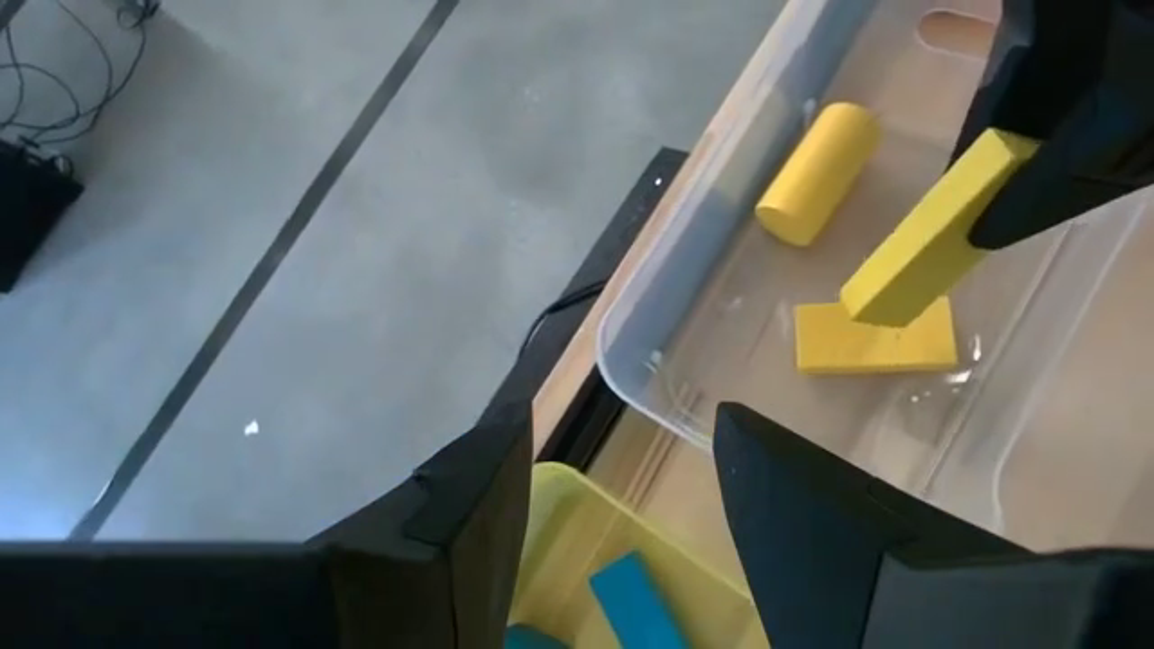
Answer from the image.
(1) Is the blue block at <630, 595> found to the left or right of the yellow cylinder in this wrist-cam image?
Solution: left
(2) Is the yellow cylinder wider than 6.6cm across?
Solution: No.
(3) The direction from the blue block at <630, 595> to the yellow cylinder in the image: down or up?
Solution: up
